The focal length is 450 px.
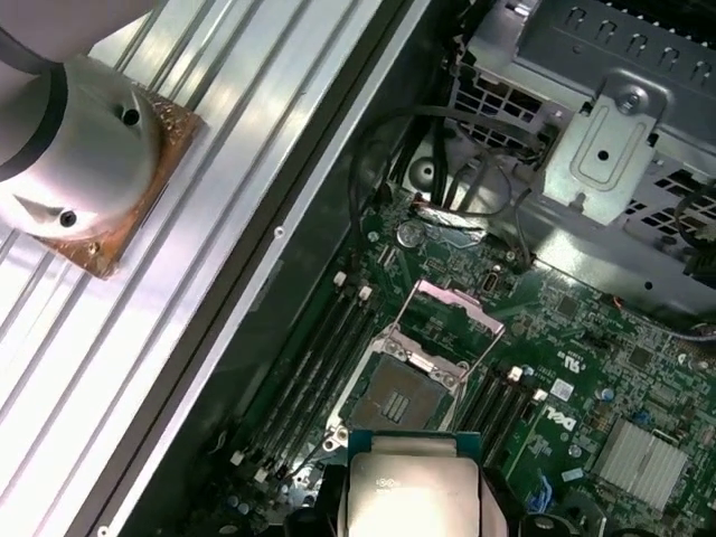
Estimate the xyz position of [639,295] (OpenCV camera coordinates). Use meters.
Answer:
(0.202, 0.015, 0.317)

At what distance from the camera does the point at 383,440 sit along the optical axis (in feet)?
0.50

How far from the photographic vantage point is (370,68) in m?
0.19

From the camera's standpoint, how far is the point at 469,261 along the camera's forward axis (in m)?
0.32

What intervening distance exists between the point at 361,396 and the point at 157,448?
174 mm

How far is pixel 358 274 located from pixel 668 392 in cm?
23.5

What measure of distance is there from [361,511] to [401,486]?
15 millimetres

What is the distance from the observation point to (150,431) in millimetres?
163

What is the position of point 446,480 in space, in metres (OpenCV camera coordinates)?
(0.028, 0.066, 0.141)

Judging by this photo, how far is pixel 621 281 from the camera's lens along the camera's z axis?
319mm

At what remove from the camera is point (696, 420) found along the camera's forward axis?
1.015ft

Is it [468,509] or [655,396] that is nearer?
[468,509]

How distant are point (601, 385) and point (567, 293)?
0.07 meters

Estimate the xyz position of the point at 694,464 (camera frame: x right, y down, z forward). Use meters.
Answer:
(0.232, 0.131, 0.304)

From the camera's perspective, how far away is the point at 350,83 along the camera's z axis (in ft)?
0.61

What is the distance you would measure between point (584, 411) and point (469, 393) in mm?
82

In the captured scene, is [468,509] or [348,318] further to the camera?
[348,318]

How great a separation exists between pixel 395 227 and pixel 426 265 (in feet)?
0.12

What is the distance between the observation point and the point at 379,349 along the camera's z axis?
31.6 cm

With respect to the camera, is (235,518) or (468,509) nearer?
(468,509)

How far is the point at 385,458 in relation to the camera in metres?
0.15
